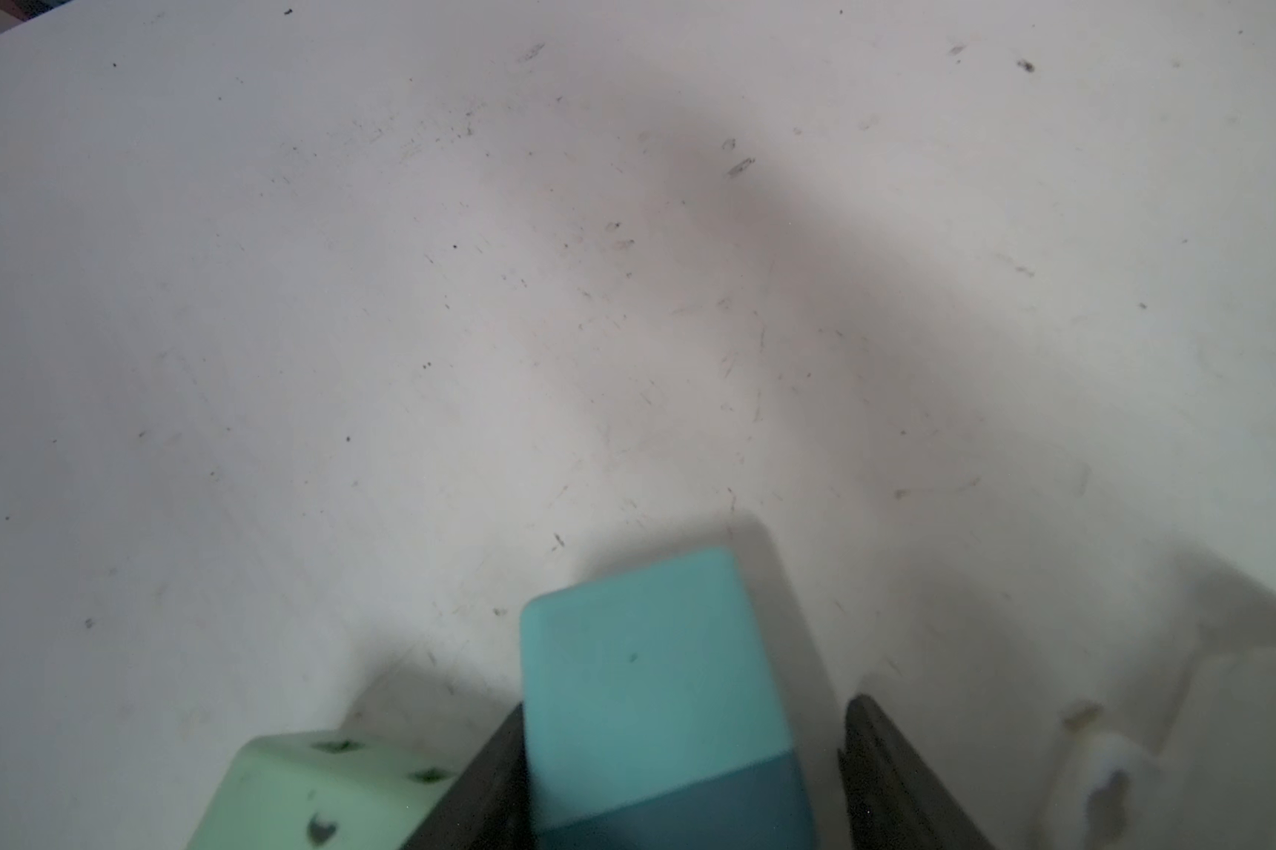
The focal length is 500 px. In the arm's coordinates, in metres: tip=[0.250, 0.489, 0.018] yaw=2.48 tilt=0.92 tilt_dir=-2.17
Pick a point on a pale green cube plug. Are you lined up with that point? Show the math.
Pale green cube plug: at (293, 801)
Going straight down, the gripper lands at: (689, 722)
Offset right in the image ≈ -0.059 m
Offset up in the image ≈ -0.009 m
Image right, in the arm's axes = (cos(yaw), sin(yaw)) = (cos(2.48), sin(2.48)) = (-0.789, 0.614)
Image up, in the arm's axes = (-sin(yaw), cos(yaw)) = (-0.614, -0.789)
Move = offset right * image right + offset up * image up = -0.059 * (-0.789, 0.614) + (-0.009) * (-0.614, -0.789) = (0.052, -0.029) m
New position = tip + move = (0.250, 0.489) + (0.052, -0.029) = (0.302, 0.460) m
Length of the move = sqrt(0.052^2 + (-0.029)^2) = 0.060 m
Lined up (within 0.02 m)? 0.060 >= 0.02, so no
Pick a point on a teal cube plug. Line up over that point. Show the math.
Teal cube plug: at (648, 653)
Going straight down, the gripper lands at: (689, 722)
Offset right in the image ≈ -0.005 m
Offset up in the image ≈ 0.010 m
Image right, in the arm's axes = (cos(yaw), sin(yaw)) = (cos(2.48), sin(2.48)) = (-0.789, 0.614)
Image up, in the arm's axes = (-sin(yaw), cos(yaw)) = (-0.614, -0.789)
Move = offset right * image right + offset up * image up = -0.005 * (-0.789, 0.614) + 0.010 * (-0.614, -0.789) = (-0.002, -0.011) m
New position = tip + move = (0.250, 0.489) + (-0.002, -0.011) = (0.248, 0.478) m
Length of the move = sqrt((-0.002)^2 + (-0.011)^2) = 0.011 m
Already lined up (within 0.02 m)? 0.011 < 0.02, so yes
